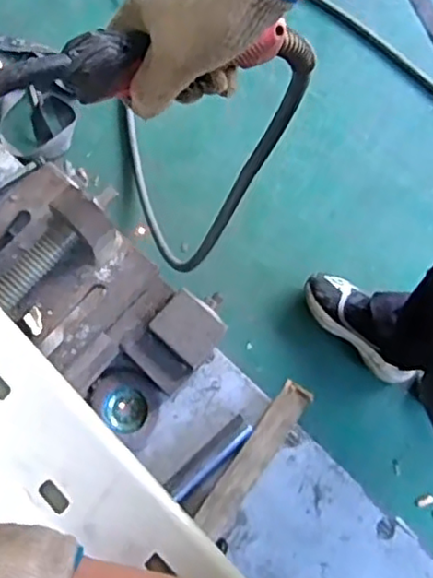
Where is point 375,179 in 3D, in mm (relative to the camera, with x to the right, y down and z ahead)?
(362, -260, 1500)

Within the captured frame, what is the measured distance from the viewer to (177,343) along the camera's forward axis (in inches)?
32.72

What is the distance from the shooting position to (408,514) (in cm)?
139.1

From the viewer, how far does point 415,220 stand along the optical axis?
148.5 centimetres

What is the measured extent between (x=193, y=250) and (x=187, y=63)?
3.416ft

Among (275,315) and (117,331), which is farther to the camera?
(275,315)

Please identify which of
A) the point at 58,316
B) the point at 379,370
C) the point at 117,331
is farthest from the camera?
the point at 379,370

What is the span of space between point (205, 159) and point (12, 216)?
0.86 metres

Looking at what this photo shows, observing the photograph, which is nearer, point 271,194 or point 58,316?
point 58,316

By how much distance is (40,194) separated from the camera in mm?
640

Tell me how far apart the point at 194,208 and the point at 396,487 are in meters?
0.70

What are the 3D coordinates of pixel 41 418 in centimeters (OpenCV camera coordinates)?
(-11.0, 7.9, 40.5)

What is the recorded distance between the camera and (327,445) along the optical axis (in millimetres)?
1409

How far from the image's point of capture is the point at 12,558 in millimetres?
310

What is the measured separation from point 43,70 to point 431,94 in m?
1.36

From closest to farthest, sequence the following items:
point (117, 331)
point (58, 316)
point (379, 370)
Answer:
point (58, 316), point (117, 331), point (379, 370)

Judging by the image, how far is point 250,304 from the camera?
1437 mm

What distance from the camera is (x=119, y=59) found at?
39.5cm

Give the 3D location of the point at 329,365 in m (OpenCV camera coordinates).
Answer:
(0.232, 0.151, 1.423)

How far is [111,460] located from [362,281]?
113.9 centimetres

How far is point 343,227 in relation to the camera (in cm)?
149.0

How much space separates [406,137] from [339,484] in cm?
92.4

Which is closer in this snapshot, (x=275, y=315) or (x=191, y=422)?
(x=191, y=422)
